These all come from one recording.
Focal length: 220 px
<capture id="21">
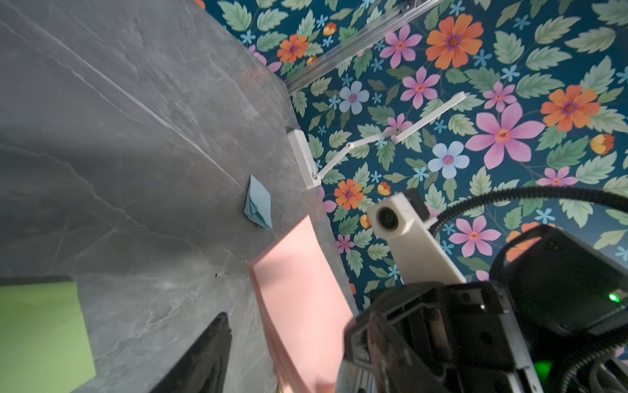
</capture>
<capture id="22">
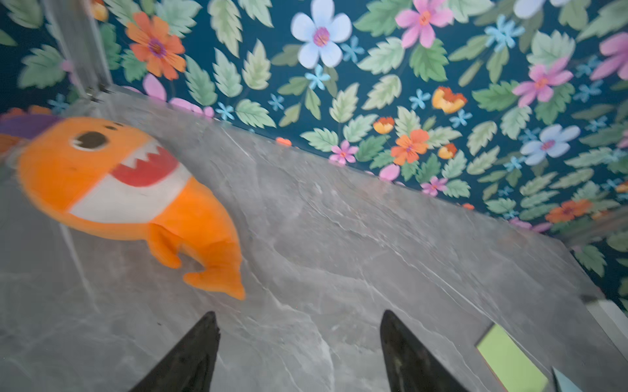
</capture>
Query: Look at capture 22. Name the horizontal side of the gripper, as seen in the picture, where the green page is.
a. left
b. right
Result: b
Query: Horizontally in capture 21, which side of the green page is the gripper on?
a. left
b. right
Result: b
